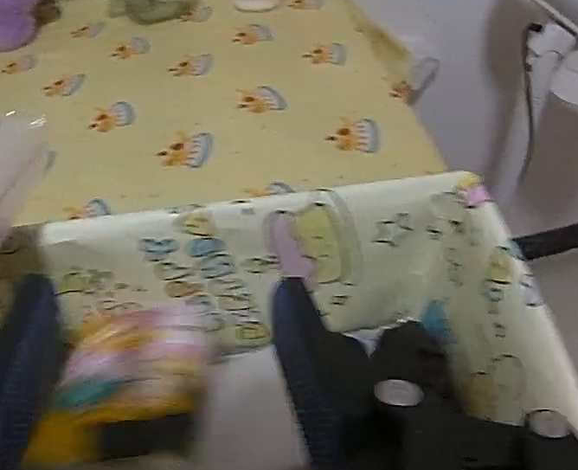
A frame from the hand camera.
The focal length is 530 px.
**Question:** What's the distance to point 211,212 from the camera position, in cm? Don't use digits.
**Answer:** Eighteen centimetres.

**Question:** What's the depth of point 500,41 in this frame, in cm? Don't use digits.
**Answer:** Seventy-four centimetres.

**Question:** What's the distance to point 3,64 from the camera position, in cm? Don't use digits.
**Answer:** Forty-seven centimetres.

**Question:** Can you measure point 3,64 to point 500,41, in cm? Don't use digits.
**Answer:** Sixty-nine centimetres.

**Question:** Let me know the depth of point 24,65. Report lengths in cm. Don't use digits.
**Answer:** Forty-seven centimetres.

